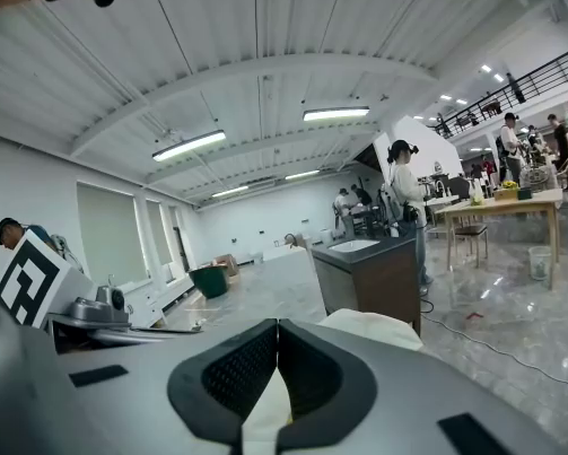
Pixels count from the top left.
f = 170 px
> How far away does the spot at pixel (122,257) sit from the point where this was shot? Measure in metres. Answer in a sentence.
Along the camera's viewing axis, the spot at pixel (122,257) is 2.35 metres out.
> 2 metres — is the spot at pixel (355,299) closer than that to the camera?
yep
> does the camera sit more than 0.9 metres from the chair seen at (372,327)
nope
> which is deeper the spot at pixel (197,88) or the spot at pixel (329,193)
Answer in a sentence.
Ranking the spot at pixel (197,88) and the spot at pixel (329,193) by depth, the farther comes out as the spot at pixel (329,193).
